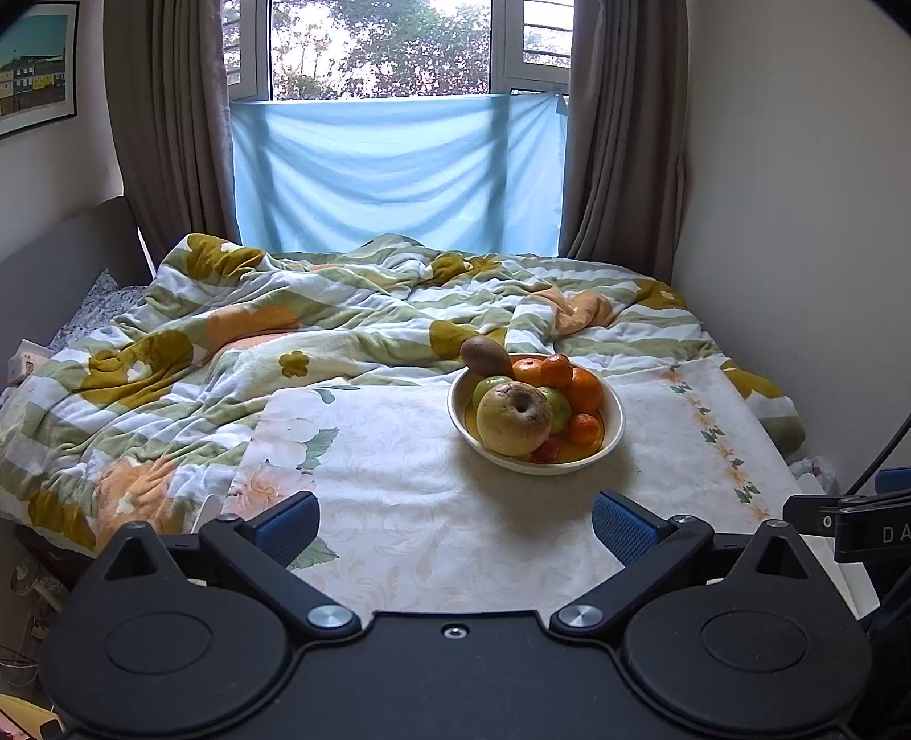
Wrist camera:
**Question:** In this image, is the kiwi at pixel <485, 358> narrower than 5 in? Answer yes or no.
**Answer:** yes

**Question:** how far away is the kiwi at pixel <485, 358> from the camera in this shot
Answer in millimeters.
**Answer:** 475

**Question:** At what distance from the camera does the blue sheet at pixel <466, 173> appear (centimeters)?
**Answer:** 146.4

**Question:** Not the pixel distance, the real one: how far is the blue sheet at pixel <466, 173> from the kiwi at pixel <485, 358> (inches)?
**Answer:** 50.4

